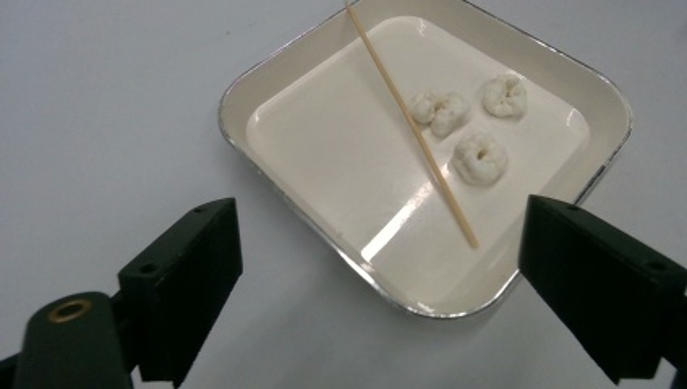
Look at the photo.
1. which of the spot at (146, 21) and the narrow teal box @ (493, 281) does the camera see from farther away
I don't see any narrow teal box in this image.
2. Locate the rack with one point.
This photo doesn't show any rack.
3. what depth is the spot at (34, 281) at
I need it in cm.
That's 14.7cm.
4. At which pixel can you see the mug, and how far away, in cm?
I don't see the mug anywhere in the frame.
